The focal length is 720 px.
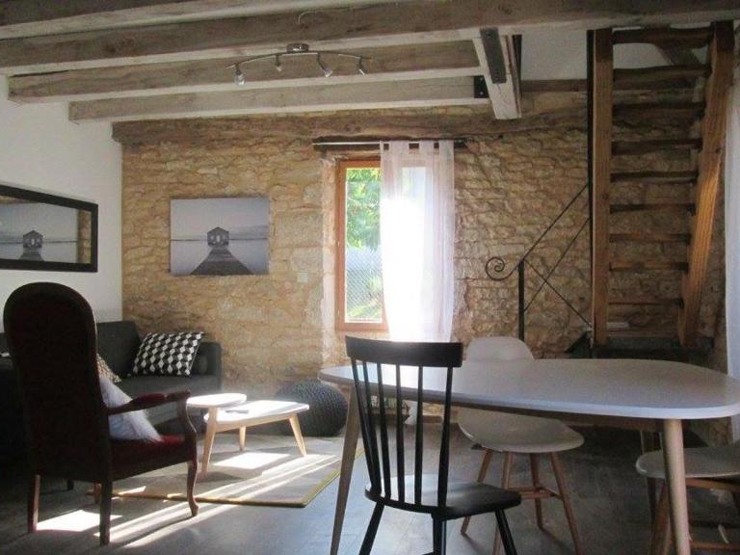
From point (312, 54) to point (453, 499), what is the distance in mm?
3301

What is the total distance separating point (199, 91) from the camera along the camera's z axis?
5132 mm

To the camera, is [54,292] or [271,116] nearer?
[54,292]

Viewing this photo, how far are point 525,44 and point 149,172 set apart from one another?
3.40 meters

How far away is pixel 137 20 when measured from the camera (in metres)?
3.45

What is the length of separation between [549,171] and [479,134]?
630 mm

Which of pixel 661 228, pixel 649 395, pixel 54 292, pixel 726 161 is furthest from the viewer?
pixel 661 228

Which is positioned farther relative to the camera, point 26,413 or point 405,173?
point 405,173

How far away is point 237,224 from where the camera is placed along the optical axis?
6.19m

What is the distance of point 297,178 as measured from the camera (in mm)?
6099

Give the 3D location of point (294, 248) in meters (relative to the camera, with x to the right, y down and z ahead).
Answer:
(-0.64, -0.25, 6.11)

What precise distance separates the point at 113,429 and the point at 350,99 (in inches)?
117

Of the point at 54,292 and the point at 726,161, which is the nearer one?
the point at 54,292

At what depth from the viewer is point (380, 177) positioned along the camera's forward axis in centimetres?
617

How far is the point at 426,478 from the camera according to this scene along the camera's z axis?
2238mm

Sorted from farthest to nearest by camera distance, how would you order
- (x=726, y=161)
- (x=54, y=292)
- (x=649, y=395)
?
(x=726, y=161)
(x=54, y=292)
(x=649, y=395)

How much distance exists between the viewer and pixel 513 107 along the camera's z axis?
524 cm

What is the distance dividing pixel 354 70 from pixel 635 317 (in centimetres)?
283

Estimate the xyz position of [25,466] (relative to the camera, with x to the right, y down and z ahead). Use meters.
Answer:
(-2.16, 1.19, 4.50)

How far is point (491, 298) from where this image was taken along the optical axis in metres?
5.84

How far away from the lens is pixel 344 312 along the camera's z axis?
629 cm

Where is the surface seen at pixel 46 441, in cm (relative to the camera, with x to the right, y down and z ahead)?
(-147, 75, 326)

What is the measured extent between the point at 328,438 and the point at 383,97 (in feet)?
8.36
